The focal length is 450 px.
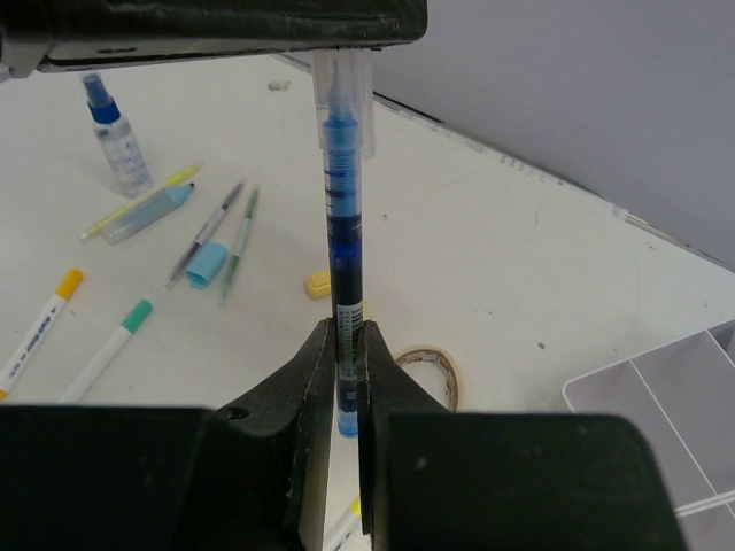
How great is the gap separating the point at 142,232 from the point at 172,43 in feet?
1.43

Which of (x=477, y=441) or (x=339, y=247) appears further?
(x=339, y=247)

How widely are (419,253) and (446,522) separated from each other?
0.44 meters

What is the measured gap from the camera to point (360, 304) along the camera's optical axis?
0.447 feet

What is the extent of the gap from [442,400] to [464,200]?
24.3cm

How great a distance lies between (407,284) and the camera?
0.44 metres

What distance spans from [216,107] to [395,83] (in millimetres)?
245

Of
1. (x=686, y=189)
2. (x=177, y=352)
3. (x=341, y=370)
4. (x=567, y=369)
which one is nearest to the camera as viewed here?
(x=341, y=370)

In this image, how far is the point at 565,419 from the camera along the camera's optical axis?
34mm

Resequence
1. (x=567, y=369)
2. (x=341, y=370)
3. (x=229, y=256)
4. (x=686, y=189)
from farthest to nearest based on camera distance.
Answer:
(x=686, y=189), (x=229, y=256), (x=567, y=369), (x=341, y=370)

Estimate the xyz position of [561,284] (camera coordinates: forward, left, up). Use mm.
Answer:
(464, -200, -2)

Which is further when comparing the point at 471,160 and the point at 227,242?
the point at 471,160

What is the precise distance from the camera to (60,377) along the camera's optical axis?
1.177 ft

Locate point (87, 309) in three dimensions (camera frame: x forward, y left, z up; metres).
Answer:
(0.395, 0.248, -0.024)

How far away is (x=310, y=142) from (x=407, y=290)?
23.4 centimetres

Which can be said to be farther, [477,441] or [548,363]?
[548,363]

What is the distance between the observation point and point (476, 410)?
379 mm

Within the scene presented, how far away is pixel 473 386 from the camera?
1.282 feet

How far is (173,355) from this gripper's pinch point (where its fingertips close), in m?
0.28

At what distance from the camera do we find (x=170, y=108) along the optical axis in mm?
558

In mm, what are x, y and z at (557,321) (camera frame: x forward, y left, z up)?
(437, -185, -39)

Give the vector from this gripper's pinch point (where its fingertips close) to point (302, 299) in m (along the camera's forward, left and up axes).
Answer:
(0.274, 0.055, 0.001)

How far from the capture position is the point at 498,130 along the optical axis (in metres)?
0.59

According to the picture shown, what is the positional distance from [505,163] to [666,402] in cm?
34.6

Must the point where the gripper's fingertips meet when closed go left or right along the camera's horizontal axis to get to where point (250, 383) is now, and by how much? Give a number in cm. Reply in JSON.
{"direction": "left", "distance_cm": 9.1}

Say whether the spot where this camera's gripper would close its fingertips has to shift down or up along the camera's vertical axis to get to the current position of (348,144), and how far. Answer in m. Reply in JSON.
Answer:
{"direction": "up", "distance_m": 0.051}

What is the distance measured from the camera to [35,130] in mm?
513
